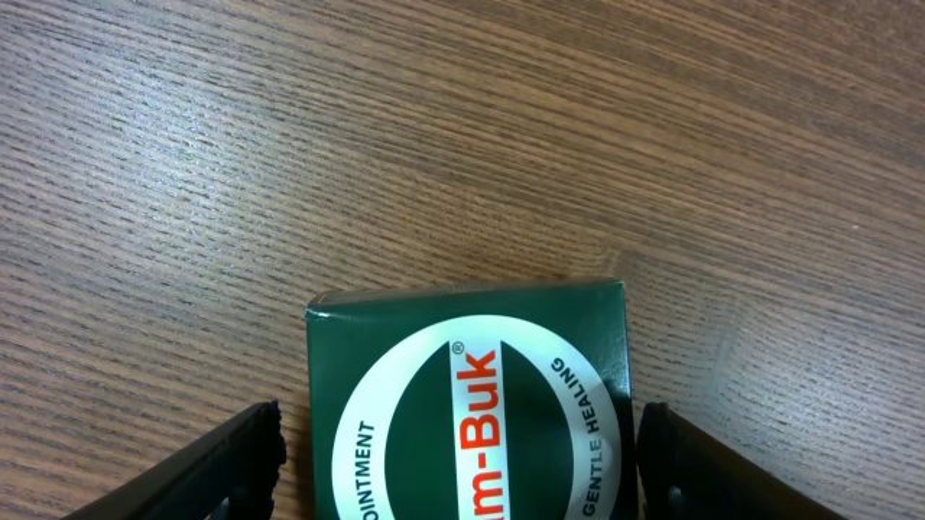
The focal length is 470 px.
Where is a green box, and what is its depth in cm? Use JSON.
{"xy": [473, 396], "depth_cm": 8.8}
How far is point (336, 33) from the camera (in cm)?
11.4
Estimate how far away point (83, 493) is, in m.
0.102
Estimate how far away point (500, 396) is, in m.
0.088
